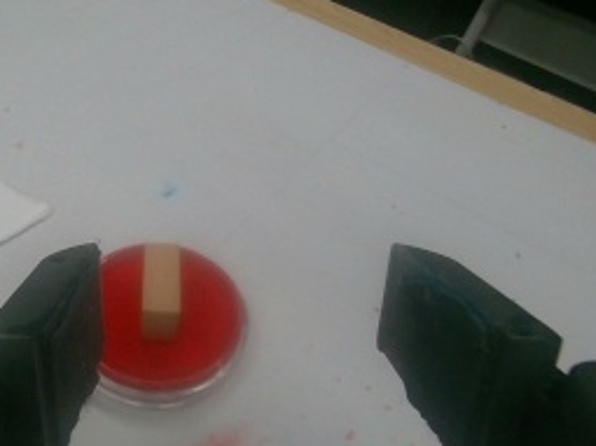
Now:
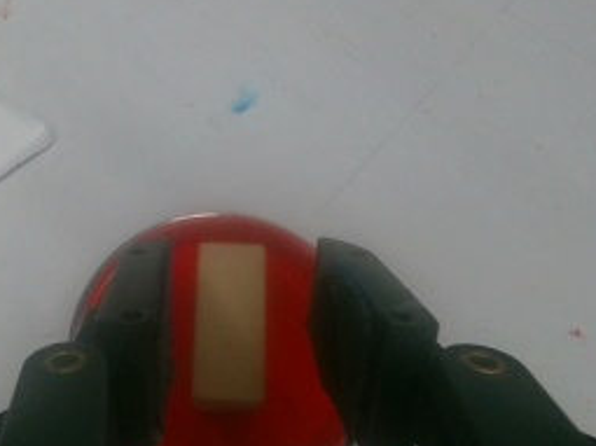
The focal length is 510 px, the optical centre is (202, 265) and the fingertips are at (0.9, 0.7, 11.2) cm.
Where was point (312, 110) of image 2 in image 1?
[212, 195]
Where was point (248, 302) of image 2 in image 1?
[171, 272]
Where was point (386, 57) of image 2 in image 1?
[259, 166]
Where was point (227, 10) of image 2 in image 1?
[159, 142]
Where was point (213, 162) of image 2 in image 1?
[151, 222]
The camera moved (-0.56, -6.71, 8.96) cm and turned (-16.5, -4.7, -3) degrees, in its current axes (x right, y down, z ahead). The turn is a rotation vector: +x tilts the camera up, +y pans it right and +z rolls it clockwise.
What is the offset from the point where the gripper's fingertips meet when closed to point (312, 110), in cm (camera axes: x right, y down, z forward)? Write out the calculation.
Same point in image 1: (212, 195)
Lens distortion: small
Corrected for the turn = (212, 195) rotated by (16.5, 4.7, 3) degrees = (265, 36)
Shift in y = 36 - 110 = -74 px
Pixels from centre = 36 - 265 = -229 px
Depth = (focal length * move down - pixels from centre * move ahead) / shift = (510 * (-6.71) - (-229) * 8.96) / (-74) = (-3422.1 - (-2051.84)) / (-74) = -1370.26 / (-74) = 18.5 cm
Right of the camera = (x - centre x) * depth / focal length = (312 - 202) * 18.5 / 510 = 4.0 cm
Down from the camera = (y - centre y) * depth / focal length = (110 - 265) * 18.5 / 510 = -5.6 cm
Offset = (right, down, depth) - fingertips = (4.0, -5.6, 18.5) - (0.9, 0.7, 11.2) = (3.1, -6.3, 7.3) cm
Between the fingers? no
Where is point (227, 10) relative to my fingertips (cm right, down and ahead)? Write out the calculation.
Same point in image 1: (159, 142)
Lens distortion: small
Corrected for the turn = (159, 142) rotated by (16.5, 4.7, 3) degrees = (210, -31)
Shift in y = -31 - 10 = -41 px
Pixels from centre = -31 - 265 = -296 px
Depth = (focal length * move down - pixels from centre * move ahead) / shift = (510 * (-6.71) - (-296) * 8.96) / (-41) = (-3422.1 - (-2652.16)) / (-41) = -769.94 / (-41) = 18.8 cm
Right of the camera = (x - centre x) * depth / focal length = (227 - 202) * 18.8 / 510 = 0.9 cm
Down from the camera = (y - centre y) * depth / focal length = (10 - 265) * 18.8 / 510 = -9.4 cm
Offset = (right, down, depth) - fingertips = (0.9, -9.4, 18.8) - (0.9, 0.7, 11.2) = (0.0, -10.1, 7.6) cm
Between the fingers? no
